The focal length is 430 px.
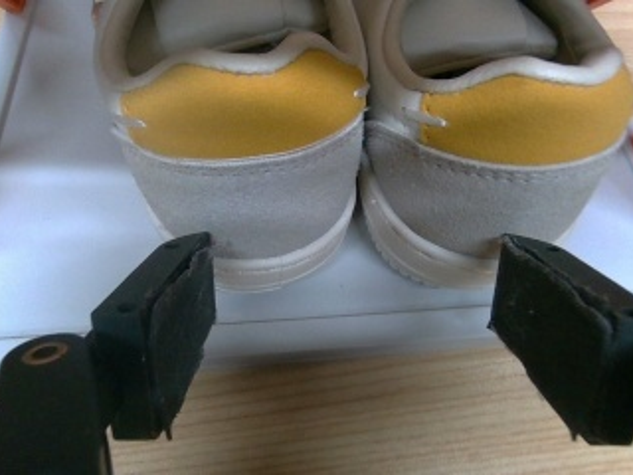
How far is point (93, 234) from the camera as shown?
132 mm

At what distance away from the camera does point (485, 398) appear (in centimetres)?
12.8

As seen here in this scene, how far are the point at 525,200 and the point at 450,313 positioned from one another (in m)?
0.06

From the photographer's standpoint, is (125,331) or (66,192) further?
(66,192)

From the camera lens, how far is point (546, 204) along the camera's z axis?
8.3 centimetres

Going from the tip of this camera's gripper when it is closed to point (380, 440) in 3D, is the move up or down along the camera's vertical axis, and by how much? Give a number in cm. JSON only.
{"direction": "down", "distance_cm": 5.0}

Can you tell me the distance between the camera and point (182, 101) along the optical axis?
0.08m

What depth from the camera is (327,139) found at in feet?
0.25

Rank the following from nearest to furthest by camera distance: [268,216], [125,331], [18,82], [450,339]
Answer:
[125,331] → [268,216] → [450,339] → [18,82]

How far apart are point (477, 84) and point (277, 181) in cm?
4.2

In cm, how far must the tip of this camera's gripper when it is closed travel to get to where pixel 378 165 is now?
2.9

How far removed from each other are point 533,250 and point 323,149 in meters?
0.05

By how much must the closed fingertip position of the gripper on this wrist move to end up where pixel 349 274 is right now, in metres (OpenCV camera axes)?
(0.001, 0.004, 0.019)

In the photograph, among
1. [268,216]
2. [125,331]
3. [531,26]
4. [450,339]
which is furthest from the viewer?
[450,339]

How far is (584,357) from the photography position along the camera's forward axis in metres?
0.07

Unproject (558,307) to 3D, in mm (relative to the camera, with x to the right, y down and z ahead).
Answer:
(43, 12, 76)

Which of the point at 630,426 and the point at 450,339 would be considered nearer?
the point at 630,426

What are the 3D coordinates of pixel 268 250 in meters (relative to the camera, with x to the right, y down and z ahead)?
(-0.011, 0.003, 0.094)

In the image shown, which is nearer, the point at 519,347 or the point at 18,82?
the point at 519,347

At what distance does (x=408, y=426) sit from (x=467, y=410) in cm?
1.9

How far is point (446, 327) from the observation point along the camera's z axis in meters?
0.13

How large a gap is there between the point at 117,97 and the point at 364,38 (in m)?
0.06

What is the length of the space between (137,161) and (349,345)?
0.249 ft

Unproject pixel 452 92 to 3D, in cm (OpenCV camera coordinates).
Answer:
(2.7, -2.8, 8.4)

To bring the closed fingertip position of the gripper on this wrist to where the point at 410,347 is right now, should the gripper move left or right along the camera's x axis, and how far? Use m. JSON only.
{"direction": "right", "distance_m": 0.019}

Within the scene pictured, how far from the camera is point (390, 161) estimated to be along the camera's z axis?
100 mm

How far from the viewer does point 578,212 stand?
90 millimetres
